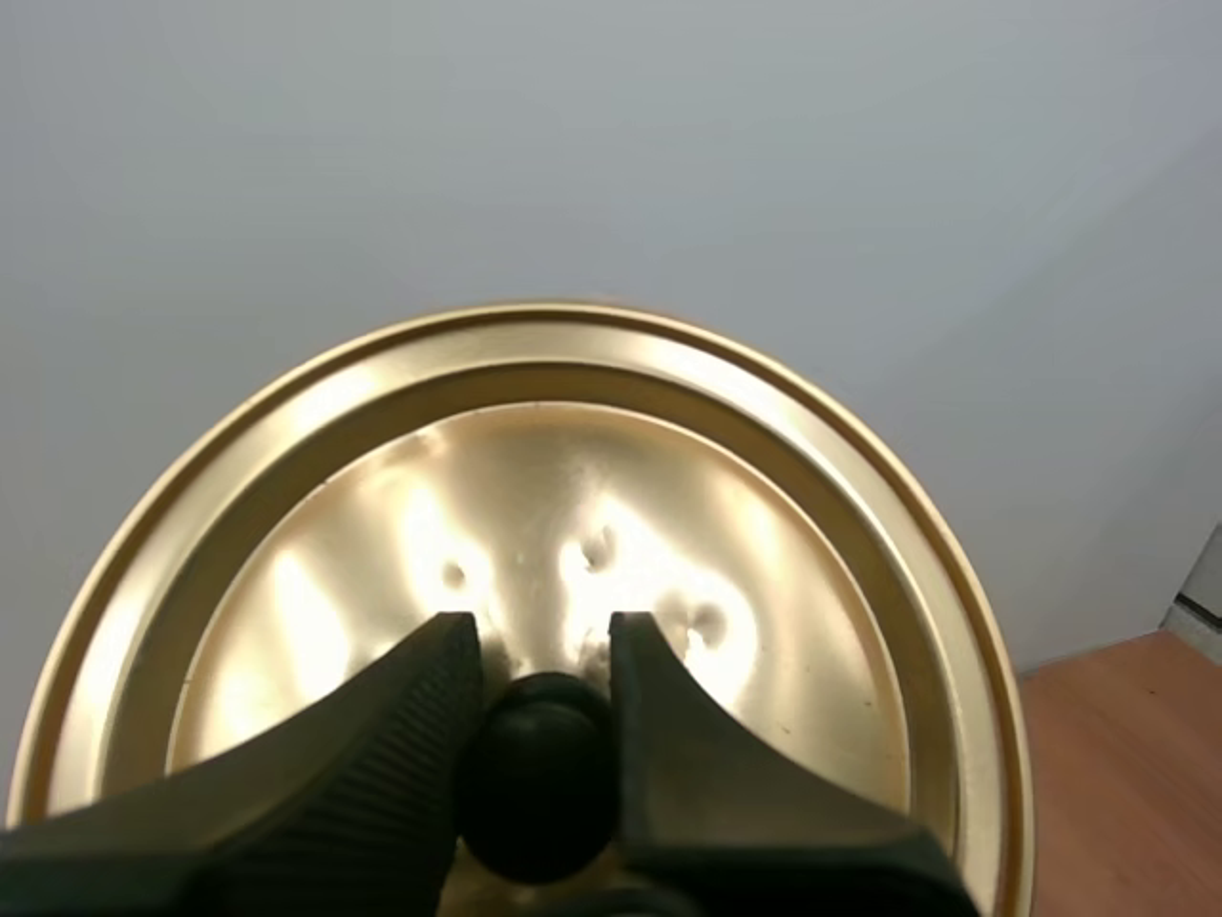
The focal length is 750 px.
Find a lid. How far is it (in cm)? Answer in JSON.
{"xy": [764, 537], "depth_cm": 14.6}
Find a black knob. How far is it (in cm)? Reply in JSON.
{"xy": [539, 774], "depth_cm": 11.2}
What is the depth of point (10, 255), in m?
0.246
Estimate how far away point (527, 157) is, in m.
0.295
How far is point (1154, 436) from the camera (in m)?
0.552
